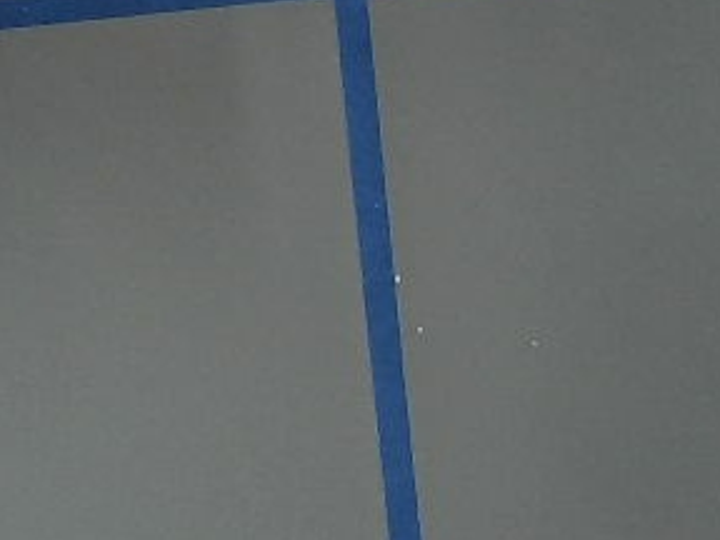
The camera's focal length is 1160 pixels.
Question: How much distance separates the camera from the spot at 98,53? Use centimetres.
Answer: 33.5 cm

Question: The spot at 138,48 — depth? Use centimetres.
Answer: 33.6 cm

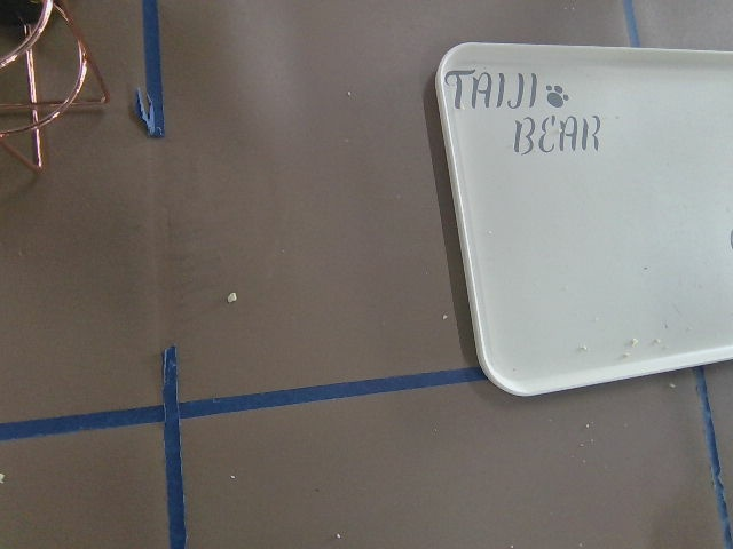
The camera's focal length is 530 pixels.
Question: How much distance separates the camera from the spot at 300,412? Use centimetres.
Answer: 34.3 cm

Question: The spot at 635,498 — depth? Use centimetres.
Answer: 39.6 cm

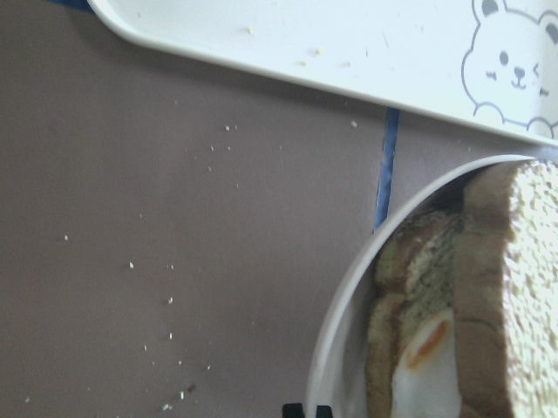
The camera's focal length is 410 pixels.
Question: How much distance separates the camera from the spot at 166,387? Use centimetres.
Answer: 22.2 cm

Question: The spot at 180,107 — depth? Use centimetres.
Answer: 22.3 cm

